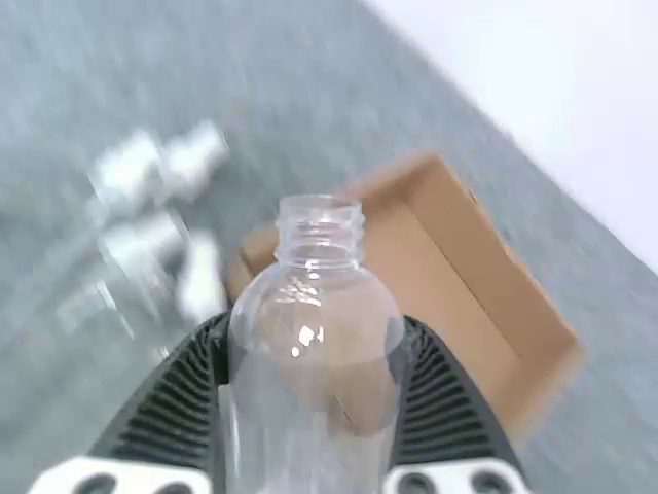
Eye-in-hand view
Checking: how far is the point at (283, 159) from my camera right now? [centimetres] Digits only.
32.0
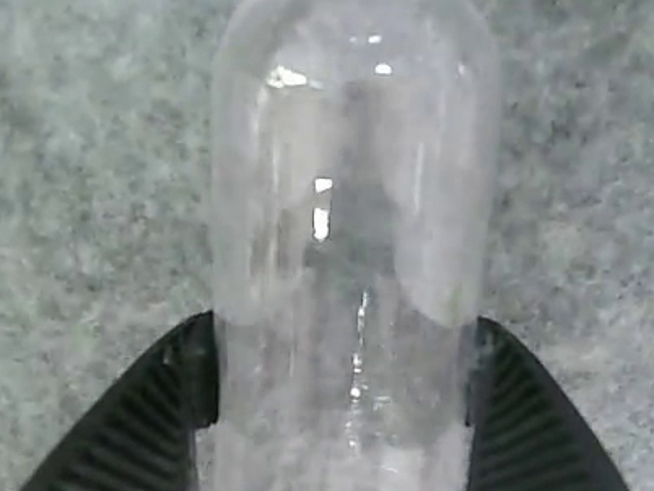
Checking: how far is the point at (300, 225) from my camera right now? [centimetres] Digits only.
12.5
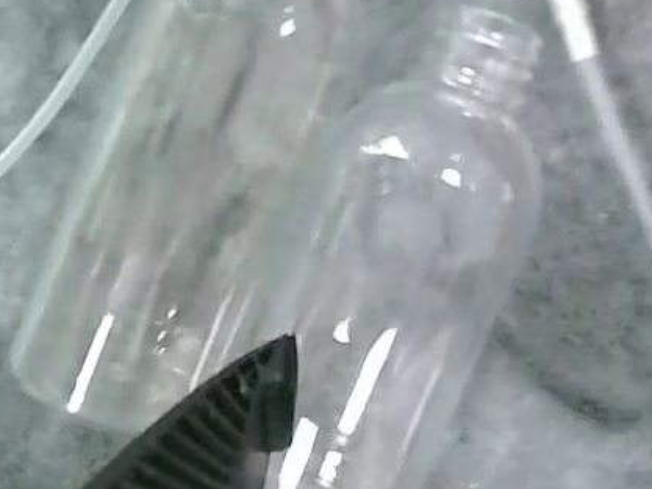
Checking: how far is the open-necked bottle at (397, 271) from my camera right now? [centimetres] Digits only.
15.8
